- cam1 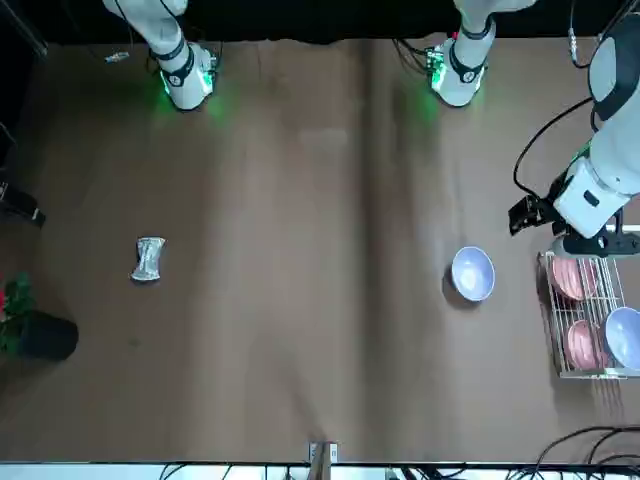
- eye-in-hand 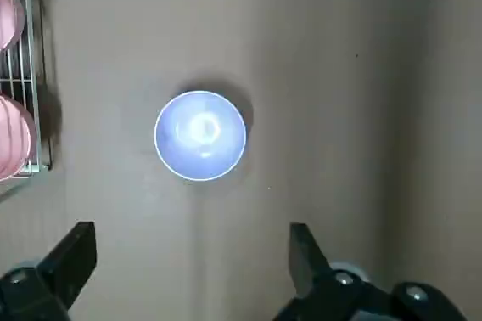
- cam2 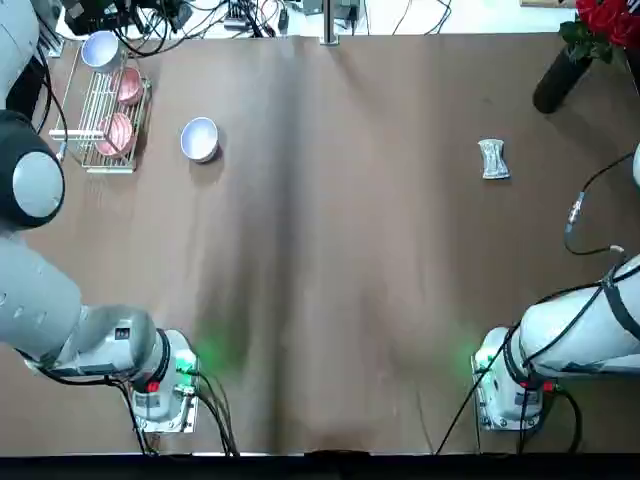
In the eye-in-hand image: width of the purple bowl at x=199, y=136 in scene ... 138 millimetres
